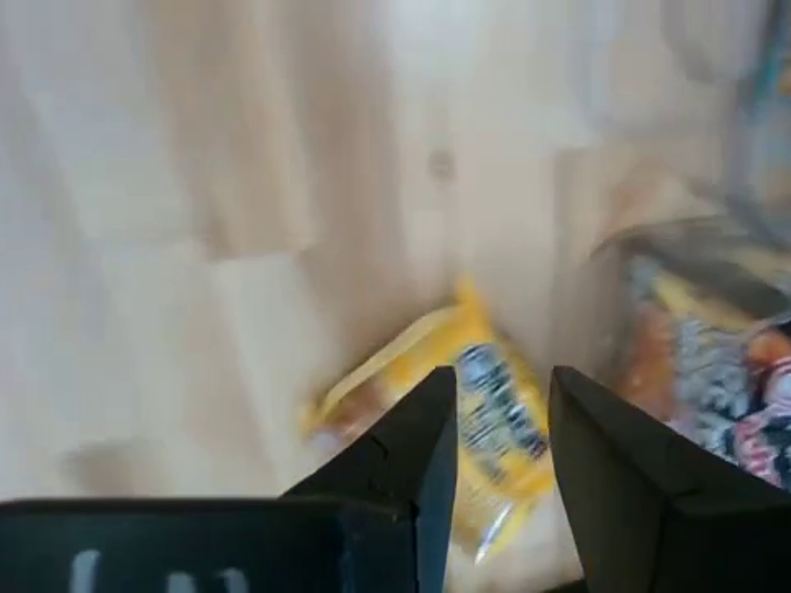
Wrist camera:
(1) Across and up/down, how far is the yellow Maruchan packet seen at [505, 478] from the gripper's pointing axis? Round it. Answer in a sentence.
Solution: The alignment correction needed for the yellow Maruchan packet seen at [505, 478] in gripper coordinates is 1 centimetre right and 12 centimetres down.
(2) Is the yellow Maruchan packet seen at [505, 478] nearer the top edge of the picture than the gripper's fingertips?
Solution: No.
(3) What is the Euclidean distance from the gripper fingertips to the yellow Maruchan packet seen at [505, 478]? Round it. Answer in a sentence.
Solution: The yellow Maruchan packet seen at [505, 478] lies roughly 16 centimetres from the fingertips.
